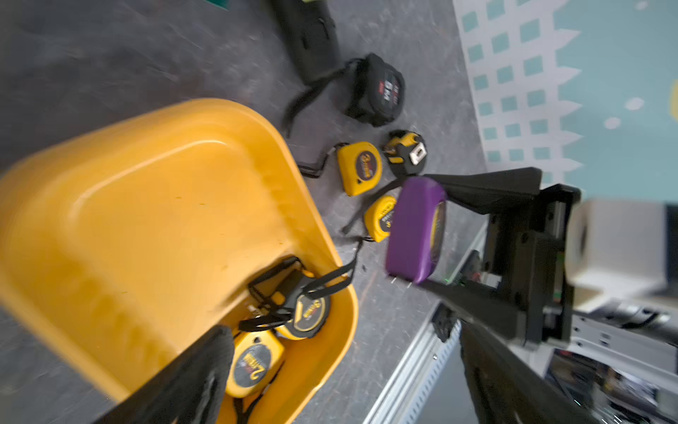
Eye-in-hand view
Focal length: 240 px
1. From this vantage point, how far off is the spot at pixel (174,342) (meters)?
It's about 0.206 meters away.
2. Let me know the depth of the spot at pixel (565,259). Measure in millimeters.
It's 135 millimeters away.
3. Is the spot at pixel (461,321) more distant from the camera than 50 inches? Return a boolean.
False
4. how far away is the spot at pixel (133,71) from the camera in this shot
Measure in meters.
Approximately 0.182 meters.
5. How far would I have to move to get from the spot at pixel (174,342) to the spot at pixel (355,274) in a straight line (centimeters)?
It comes to 21.0 centimeters.
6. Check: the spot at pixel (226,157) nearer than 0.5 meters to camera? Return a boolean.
True
